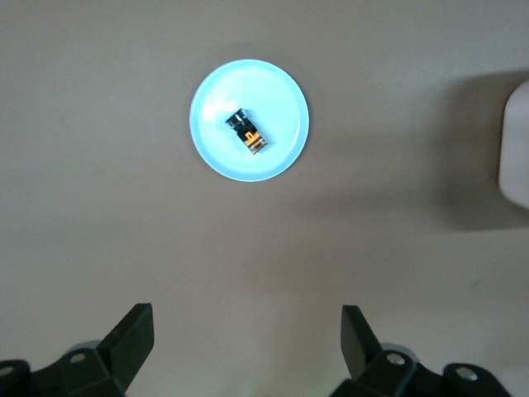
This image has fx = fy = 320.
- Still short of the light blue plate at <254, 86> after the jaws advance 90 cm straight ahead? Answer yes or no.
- no
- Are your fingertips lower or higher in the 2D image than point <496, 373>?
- higher
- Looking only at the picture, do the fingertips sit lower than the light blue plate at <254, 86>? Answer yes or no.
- yes
